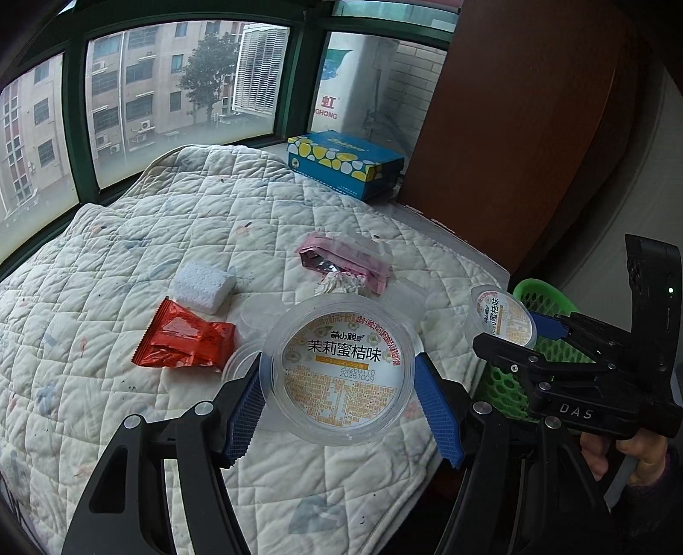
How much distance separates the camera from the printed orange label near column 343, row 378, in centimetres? 11.5cm
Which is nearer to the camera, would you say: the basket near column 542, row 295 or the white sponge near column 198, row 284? the white sponge
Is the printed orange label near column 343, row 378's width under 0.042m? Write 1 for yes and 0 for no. 0
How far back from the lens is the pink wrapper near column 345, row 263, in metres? 0.340m
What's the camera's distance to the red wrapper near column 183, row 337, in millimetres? 216mm
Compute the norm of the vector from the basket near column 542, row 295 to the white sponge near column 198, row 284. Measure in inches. 21.0in
